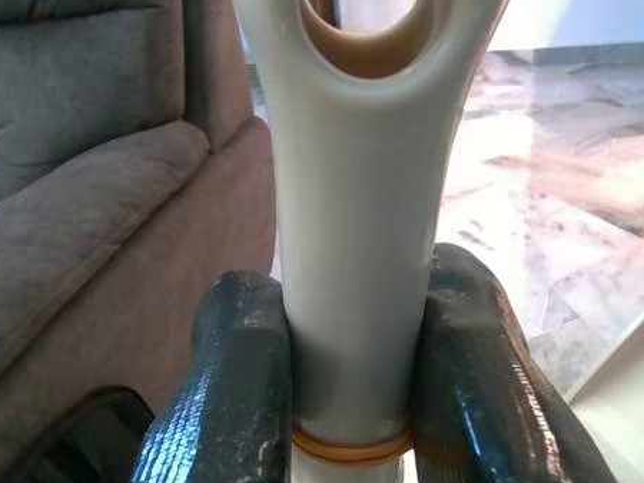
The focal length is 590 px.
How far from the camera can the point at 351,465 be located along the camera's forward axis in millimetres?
91

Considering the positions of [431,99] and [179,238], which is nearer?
[431,99]

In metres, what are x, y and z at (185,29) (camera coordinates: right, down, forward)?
(-0.221, -0.339, 0.943)

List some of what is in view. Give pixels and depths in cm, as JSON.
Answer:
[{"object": "broom handle", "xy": [359, 285], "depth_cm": 7.3}]

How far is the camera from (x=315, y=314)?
0.253 feet

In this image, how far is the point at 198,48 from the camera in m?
0.960

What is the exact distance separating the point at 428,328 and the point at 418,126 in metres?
0.032

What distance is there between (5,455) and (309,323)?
2.058ft

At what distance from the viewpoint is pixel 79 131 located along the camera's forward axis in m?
0.878

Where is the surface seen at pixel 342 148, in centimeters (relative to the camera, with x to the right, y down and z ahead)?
(0.2, -1.0, 6.3)

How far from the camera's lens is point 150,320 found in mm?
824

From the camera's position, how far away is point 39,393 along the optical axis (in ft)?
2.039

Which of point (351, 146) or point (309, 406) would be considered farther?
point (309, 406)

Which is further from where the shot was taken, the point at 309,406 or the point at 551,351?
the point at 551,351

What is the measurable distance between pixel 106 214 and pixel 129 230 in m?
0.037

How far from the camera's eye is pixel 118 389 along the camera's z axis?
737 mm

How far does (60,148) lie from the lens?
0.889 meters

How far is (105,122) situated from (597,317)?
101.1 centimetres
